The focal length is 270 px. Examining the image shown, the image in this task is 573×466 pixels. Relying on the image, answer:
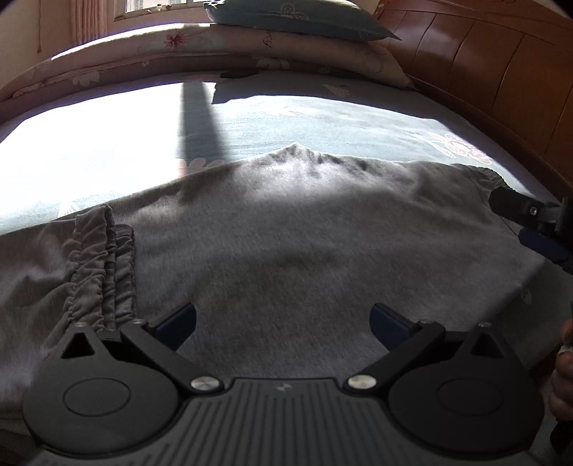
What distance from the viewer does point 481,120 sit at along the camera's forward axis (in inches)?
25.34

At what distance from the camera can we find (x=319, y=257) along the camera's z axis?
20.2cm

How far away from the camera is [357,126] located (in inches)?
17.45

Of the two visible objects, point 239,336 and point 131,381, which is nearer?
point 131,381

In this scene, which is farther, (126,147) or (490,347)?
(126,147)

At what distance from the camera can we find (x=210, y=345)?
0.498ft

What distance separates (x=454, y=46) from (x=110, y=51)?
131.9 cm

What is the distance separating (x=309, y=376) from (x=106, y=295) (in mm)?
135

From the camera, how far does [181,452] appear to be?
0.118 ft

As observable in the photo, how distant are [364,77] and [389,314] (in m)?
1.04

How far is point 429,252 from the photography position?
0.701ft

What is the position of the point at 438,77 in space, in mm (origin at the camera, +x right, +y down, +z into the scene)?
(636, -677, 806)

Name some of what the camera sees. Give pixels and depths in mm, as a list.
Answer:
- teal bedsheet (322, 118): 449 mm

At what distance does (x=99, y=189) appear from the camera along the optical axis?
249mm

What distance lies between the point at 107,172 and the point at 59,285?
0.19 meters

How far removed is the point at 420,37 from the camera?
2.776 ft

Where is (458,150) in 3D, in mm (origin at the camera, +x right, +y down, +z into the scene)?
(377, -199, 461)

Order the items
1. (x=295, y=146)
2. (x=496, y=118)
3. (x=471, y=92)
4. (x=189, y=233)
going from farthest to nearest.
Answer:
(x=471, y=92) > (x=496, y=118) > (x=295, y=146) > (x=189, y=233)
